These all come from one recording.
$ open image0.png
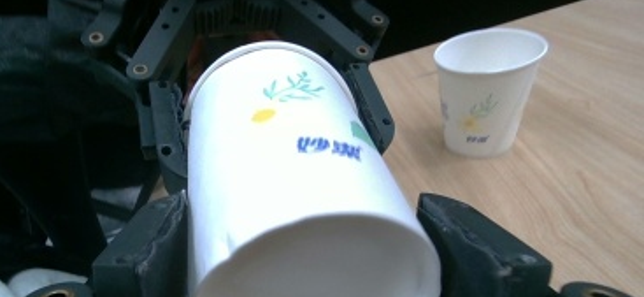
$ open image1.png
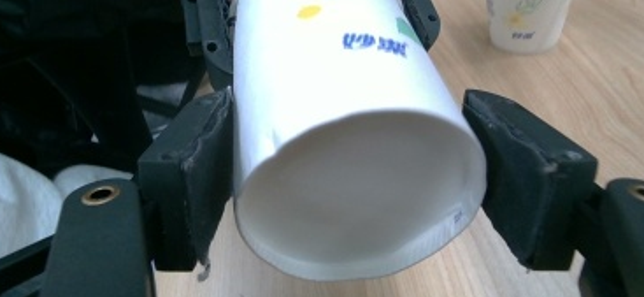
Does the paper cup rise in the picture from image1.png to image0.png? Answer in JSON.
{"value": "no"}
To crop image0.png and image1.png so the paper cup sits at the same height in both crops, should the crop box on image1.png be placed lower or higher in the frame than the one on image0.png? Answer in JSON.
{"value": "higher"}
